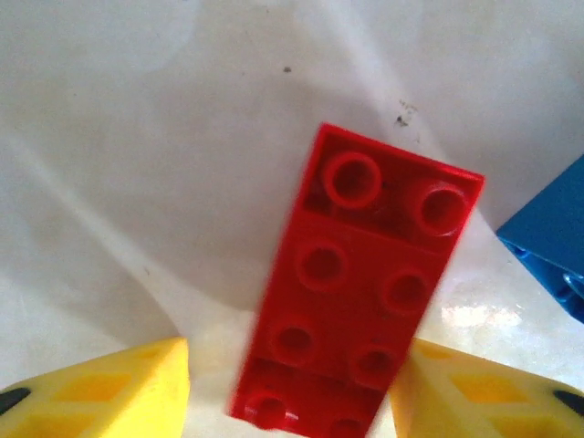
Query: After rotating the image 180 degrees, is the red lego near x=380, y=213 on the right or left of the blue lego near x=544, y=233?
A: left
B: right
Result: B
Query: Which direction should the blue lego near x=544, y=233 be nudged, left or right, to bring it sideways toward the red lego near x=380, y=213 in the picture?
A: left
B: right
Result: A
